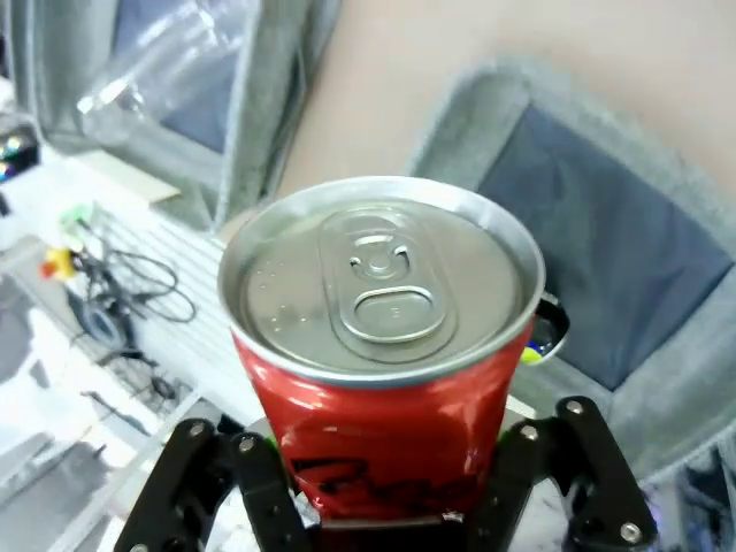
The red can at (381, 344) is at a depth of 3.6 in.
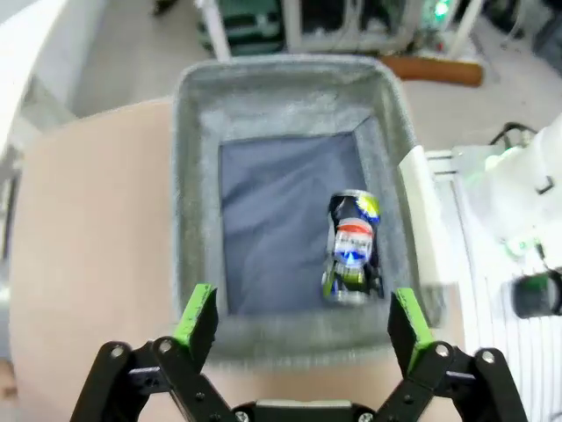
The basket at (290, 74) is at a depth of 12.1 in.
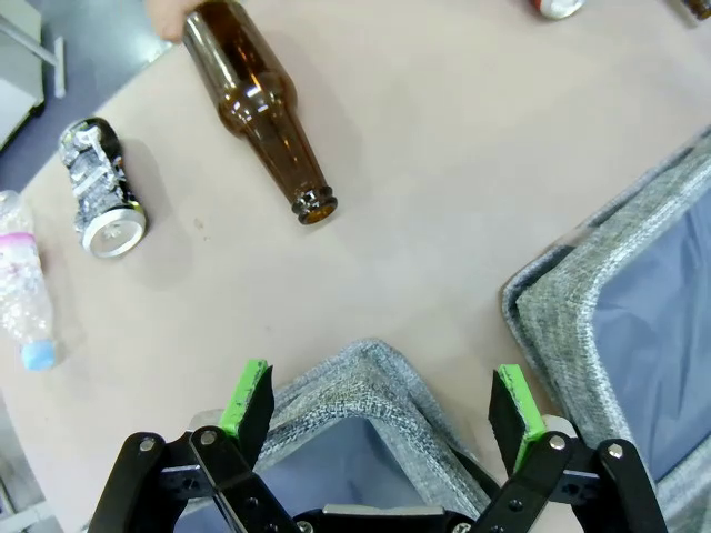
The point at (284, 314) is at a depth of 10.2 in.
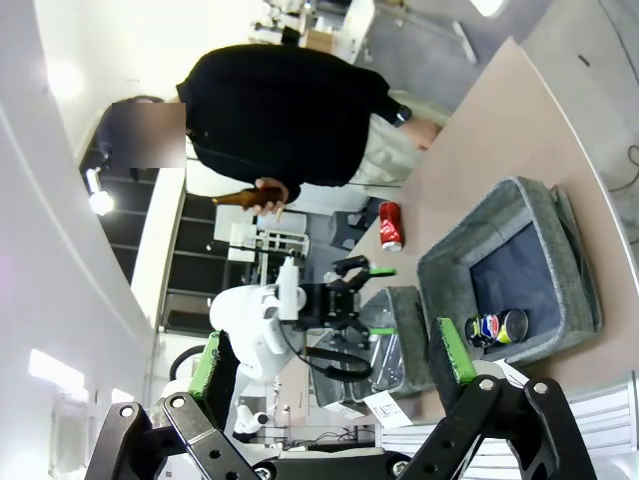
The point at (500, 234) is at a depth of 21.2 in.
